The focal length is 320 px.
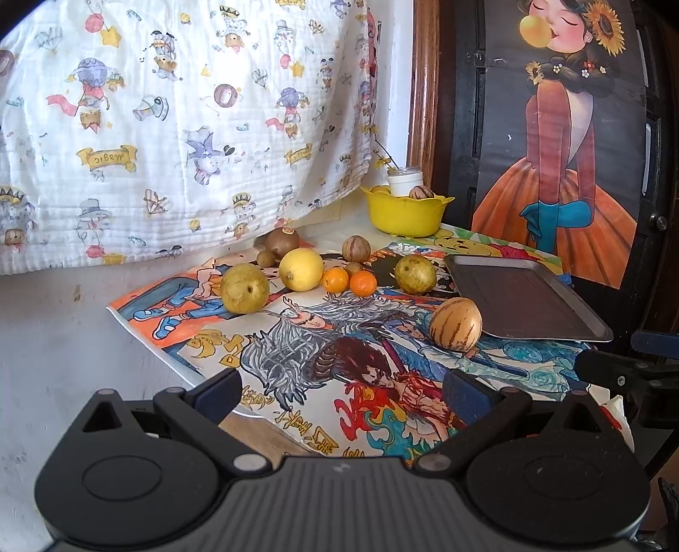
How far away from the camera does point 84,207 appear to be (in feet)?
0.773

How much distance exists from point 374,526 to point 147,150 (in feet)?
1.237

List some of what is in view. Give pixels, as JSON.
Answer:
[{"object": "counter", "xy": [64, 340]}]

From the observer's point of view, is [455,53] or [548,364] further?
[455,53]

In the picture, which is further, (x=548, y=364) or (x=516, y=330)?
(x=516, y=330)

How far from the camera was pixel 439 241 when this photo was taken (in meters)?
0.703

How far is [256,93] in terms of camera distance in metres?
0.358

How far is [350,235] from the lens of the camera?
2.237ft

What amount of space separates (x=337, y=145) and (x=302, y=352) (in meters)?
0.484

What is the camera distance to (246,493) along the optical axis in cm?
4.9

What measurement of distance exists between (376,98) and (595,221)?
77.7 centimetres

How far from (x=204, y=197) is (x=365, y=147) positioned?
0.450 meters

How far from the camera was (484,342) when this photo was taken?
11.99 inches

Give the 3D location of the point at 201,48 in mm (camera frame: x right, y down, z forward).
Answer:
(-176, -308, 273)

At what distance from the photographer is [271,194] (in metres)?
0.453

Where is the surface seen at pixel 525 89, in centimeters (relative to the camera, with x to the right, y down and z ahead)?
(58.0, -65.1, 71.0)

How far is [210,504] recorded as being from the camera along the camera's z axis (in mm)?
44

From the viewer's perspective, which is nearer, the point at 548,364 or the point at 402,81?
the point at 548,364
